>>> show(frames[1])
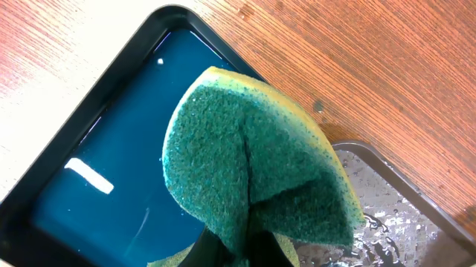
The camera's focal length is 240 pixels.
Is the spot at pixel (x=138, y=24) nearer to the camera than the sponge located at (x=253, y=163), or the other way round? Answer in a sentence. Pretty sure it's the sponge located at (x=253, y=163).
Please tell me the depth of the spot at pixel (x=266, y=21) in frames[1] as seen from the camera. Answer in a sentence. The depth is 8.8 inches.
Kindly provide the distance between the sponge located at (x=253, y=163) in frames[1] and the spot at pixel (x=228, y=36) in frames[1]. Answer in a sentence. That's roughly 7.1 inches.
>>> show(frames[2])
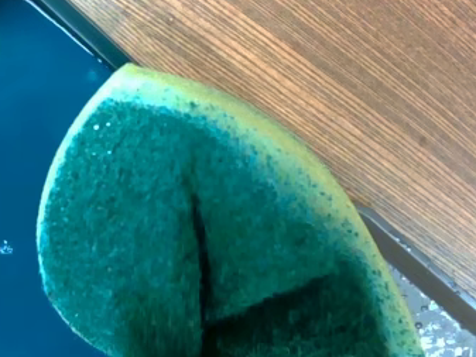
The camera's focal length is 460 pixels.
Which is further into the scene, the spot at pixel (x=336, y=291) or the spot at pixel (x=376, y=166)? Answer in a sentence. That would be the spot at pixel (x=376, y=166).
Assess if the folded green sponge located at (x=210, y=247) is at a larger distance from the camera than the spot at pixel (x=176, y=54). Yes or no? no
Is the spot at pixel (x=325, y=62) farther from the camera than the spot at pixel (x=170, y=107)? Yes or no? yes
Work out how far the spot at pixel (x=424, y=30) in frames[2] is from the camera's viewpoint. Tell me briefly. Depth: 10.3 inches.
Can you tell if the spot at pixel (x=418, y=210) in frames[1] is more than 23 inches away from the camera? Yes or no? no
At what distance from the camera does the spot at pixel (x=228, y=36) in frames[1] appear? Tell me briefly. Somewhere near 8.8 inches.
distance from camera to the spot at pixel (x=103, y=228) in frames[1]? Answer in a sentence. That's 10.0 inches.
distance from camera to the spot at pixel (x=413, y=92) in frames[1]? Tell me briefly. Depth: 9.6 inches.
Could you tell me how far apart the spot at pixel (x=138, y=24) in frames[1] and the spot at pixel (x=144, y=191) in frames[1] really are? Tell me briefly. approx 6.4 inches
